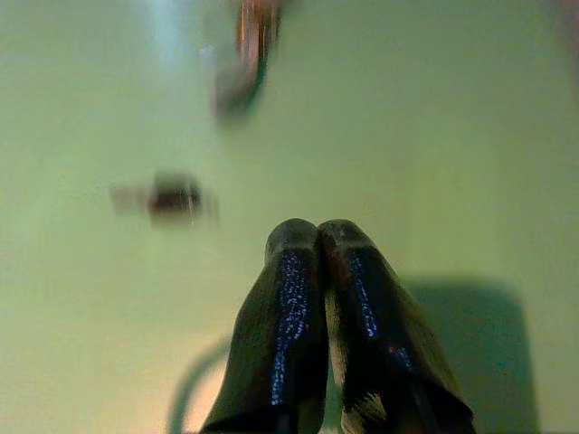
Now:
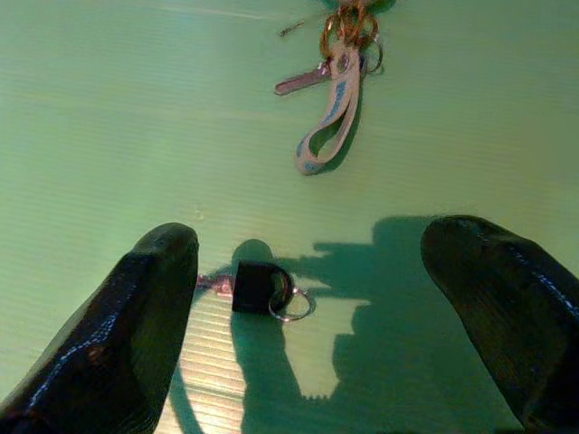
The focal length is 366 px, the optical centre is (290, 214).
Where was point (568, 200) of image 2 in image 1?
[433, 100]
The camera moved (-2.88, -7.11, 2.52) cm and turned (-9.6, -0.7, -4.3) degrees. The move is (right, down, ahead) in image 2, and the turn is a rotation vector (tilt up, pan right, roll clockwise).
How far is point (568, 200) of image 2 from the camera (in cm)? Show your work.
Same point in image 1: (433, 100)
Lens distortion: small
With the camera's turn undone = (433, 100) rotated by (9.6, 0.7, 4.3) degrees = (459, 40)
Parallax in y = 40 − 200 = -160 px
Pixels from centre = 40 − 214 = -174 px
Depth = (focal length × move down − pixels from centre × move ahead) / parallax = (366 × (-7.11) − (-174) × 2.52) / (-160) = (-2602.26 − (-438.48)) / (-160) = -2163.78 / (-160) = 13.5 cm
